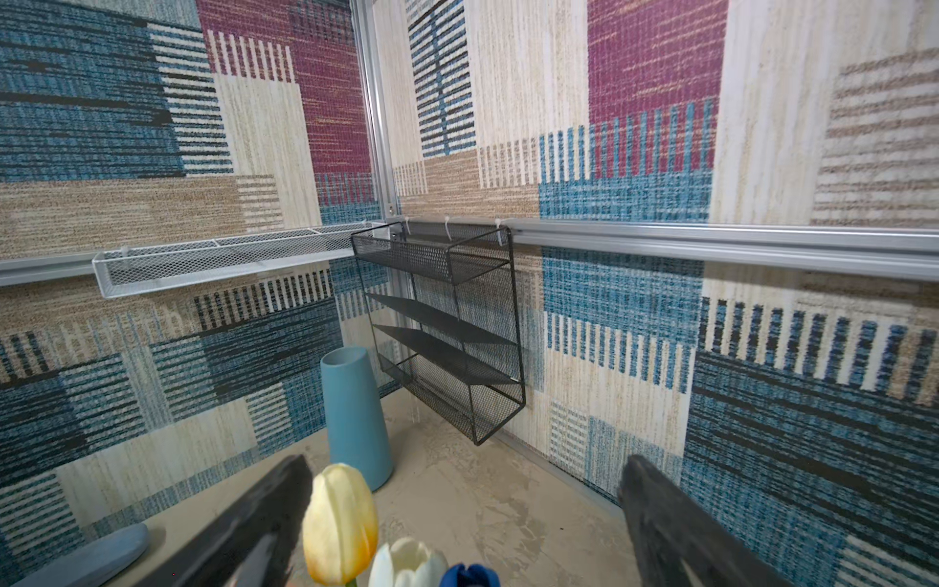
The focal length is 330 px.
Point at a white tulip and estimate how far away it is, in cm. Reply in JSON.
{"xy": [406, 565], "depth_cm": 13.4}
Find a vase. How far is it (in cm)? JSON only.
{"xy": [357, 433], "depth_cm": 51.7}
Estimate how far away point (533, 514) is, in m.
0.483
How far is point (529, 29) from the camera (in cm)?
43.2
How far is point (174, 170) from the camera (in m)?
0.551
